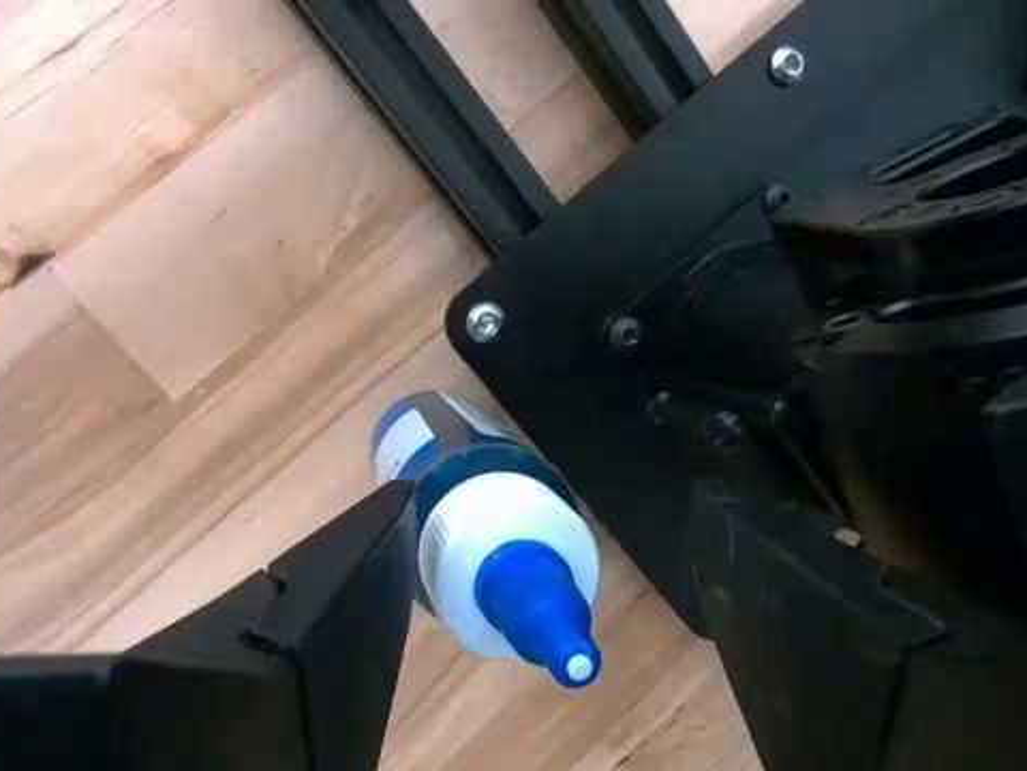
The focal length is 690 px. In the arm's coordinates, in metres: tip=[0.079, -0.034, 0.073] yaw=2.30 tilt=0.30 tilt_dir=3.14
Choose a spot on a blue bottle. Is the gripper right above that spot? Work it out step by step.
Blue bottle: pixel (484, 534)
Going straight down, the gripper lands at: (549, 500)
Gap right in the picture ≈ -0.012 m
Gap up in the picture ≈ -0.004 m
Picture right, in the arm's axes = (cos(yaw), sin(yaw)) = (cos(2.30), sin(2.30)) = (-0.666, 0.746)
Picture up, in the arm's axes = (-sin(yaw), cos(yaw)) = (-0.746, -0.666)
Move = gap right * picture right + gap up * picture up = -0.012 * (-0.666, 0.746) + (-0.004) * (-0.746, -0.666) = (0.011, -0.006) m
New position = tip + move = (0.079, -0.034) + (0.011, -0.006) = (0.090, -0.040) m
Distance to move = sqrt(0.011^2 + (-0.006)^2) = 0.013 m
Lined up (within 0.02 m)? 0.013 < 0.02, so yes
